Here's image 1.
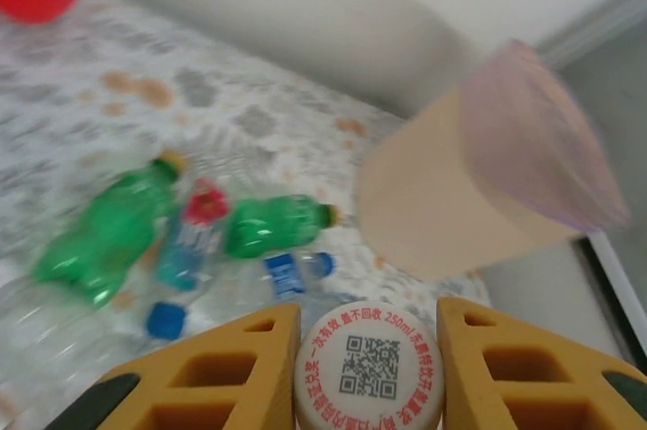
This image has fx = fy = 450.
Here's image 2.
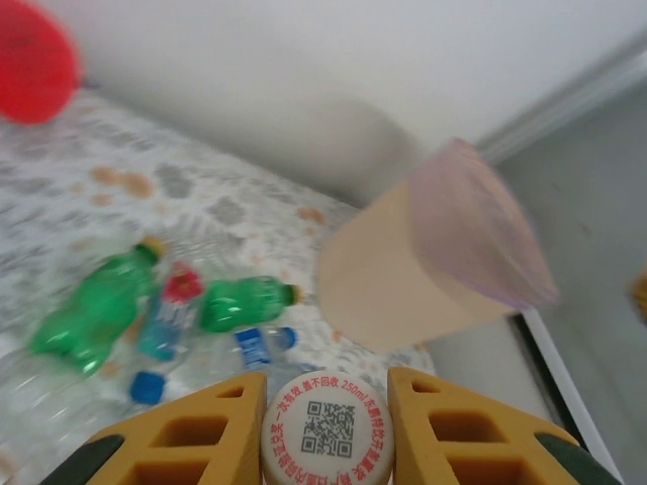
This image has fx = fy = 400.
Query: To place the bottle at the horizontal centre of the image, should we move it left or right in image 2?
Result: right
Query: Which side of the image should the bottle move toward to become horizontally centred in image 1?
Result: right
